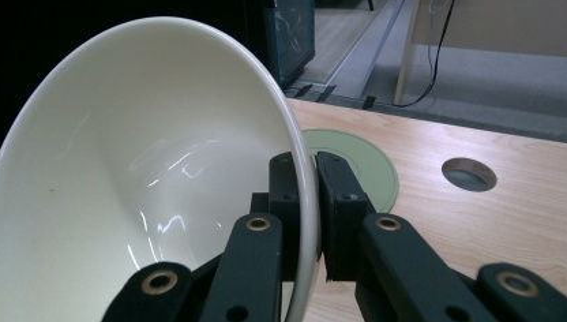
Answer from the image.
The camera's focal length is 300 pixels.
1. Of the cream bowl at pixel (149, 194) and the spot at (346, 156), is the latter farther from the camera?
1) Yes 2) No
1
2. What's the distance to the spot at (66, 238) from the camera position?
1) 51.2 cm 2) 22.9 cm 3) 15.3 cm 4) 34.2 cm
3
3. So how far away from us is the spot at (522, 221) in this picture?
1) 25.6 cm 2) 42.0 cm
1
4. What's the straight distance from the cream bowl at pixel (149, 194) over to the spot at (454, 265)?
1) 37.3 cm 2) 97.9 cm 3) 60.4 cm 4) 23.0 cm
4
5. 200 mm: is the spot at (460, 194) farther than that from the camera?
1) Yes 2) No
1
